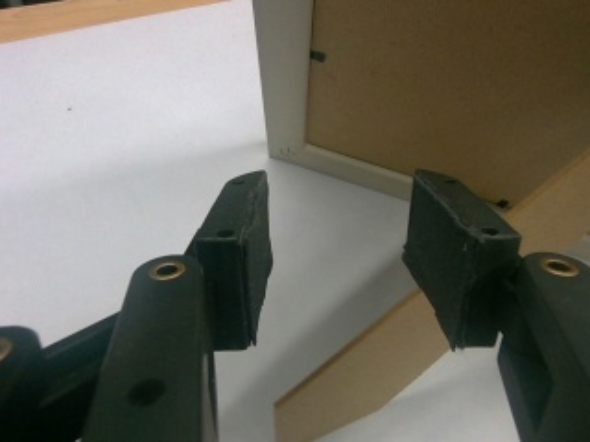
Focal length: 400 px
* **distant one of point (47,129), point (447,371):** Point (47,129).
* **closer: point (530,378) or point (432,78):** Point (530,378).
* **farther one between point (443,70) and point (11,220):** Point (11,220).
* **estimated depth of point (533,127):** 7.1 inches.
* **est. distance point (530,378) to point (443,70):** 5.8 inches.
